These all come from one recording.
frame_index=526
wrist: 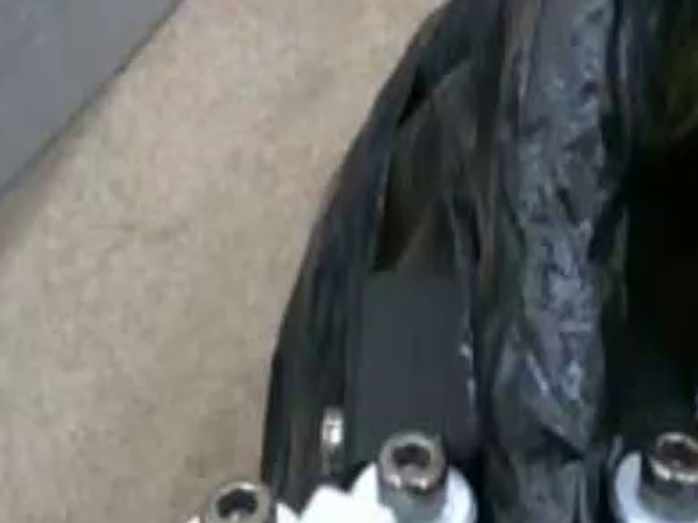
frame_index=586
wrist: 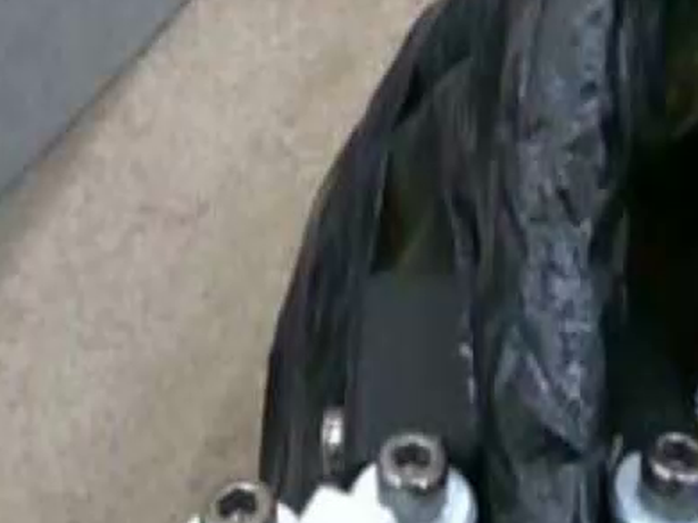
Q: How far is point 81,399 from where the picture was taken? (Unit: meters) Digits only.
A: 0.502
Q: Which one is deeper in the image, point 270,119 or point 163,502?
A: point 270,119
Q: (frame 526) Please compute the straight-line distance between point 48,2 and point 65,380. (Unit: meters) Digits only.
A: 0.175
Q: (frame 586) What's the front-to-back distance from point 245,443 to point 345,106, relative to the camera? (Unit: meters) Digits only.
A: 0.121
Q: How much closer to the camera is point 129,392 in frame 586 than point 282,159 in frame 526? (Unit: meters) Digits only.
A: 0.094
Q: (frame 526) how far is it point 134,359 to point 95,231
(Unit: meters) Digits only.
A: 0.081
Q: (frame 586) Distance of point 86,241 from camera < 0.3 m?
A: No
